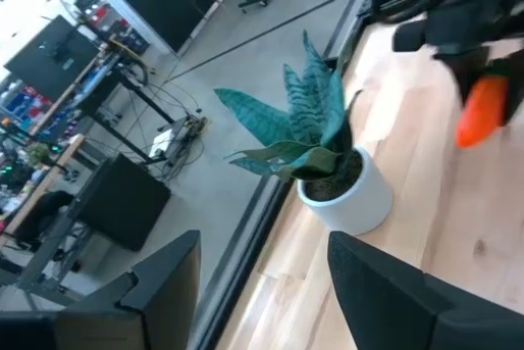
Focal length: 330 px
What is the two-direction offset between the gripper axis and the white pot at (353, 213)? Right 12.9 cm; down 10.9 cm.
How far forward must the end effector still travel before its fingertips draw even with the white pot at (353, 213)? 26.2 cm.
